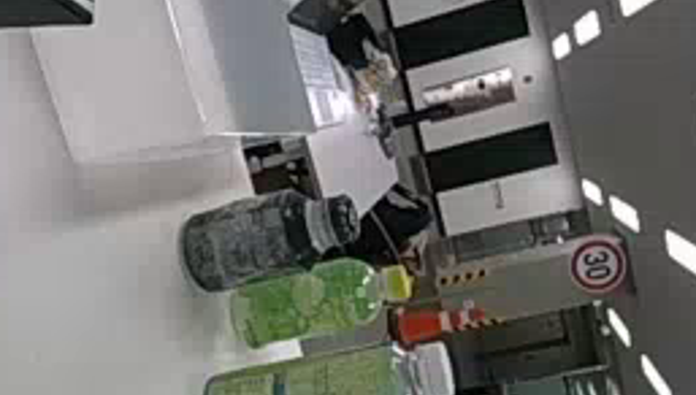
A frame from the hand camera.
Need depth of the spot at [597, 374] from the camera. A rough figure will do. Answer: The camera is 7615 mm from the spot at [597, 374].
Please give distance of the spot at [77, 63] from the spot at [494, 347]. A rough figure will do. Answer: Looks like 7412 mm.
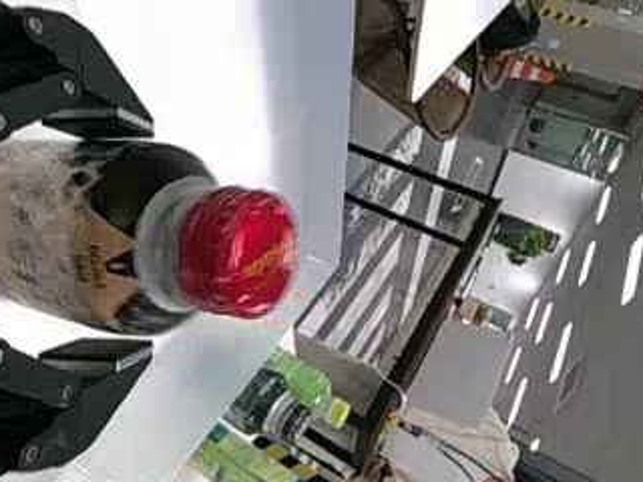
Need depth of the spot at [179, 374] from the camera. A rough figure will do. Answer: The camera is 370 mm from the spot at [179, 374].
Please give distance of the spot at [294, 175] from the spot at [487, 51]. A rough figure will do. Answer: Looks like 1626 mm.
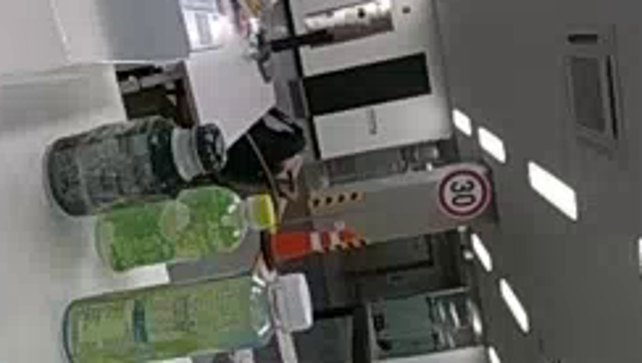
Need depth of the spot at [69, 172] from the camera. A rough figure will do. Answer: The camera is 427 mm from the spot at [69, 172].
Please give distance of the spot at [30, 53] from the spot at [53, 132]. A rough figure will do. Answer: Looks like 152 mm.
